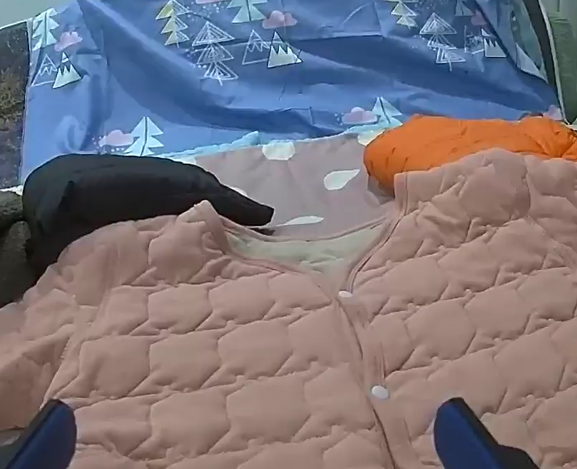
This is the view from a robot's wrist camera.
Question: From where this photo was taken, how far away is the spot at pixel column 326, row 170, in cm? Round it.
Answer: Roughly 79 centimeters.

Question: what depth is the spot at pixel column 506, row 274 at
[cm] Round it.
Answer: Roughly 34 centimeters.

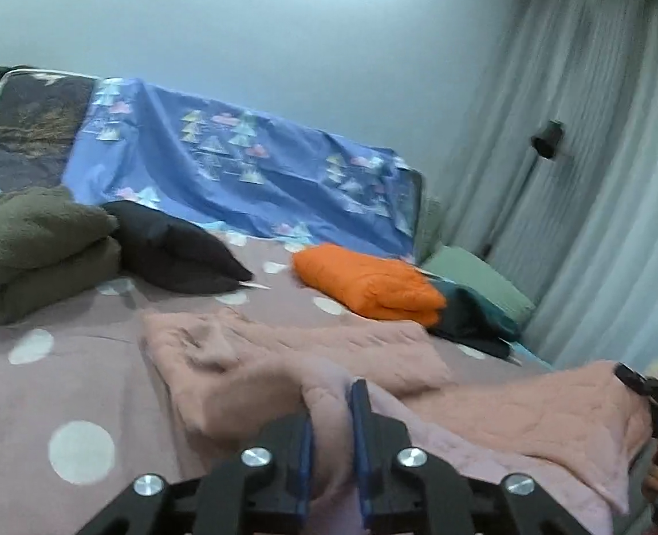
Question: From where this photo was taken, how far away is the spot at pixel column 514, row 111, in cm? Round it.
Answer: Roughly 154 centimeters.

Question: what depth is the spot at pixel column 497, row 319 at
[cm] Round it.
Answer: Roughly 78 centimeters.

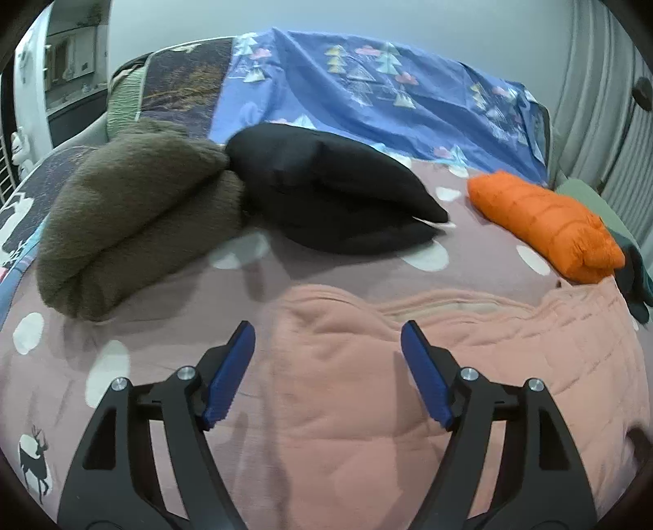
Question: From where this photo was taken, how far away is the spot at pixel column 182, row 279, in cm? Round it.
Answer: Roughly 22 centimeters.

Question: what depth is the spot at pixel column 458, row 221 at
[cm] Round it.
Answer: Roughly 46 centimeters.

